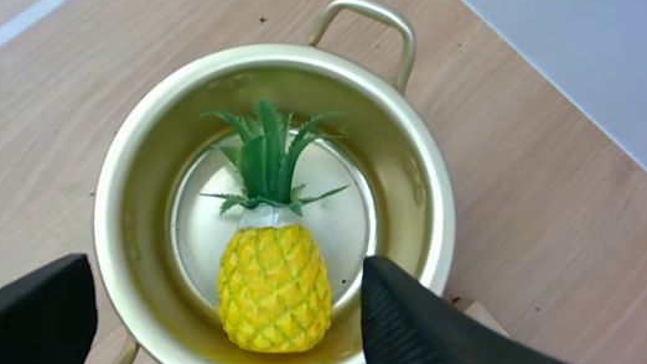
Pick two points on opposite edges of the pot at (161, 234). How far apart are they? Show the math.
Physical span: about 16.1 cm
Edges: (100, 263), (447, 177)
Span in pixels = sqrt((447 - 100)^2 + (263 - 177)^2) = 357 px
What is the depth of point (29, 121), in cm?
30.1
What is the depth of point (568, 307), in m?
0.281
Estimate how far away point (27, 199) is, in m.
0.288
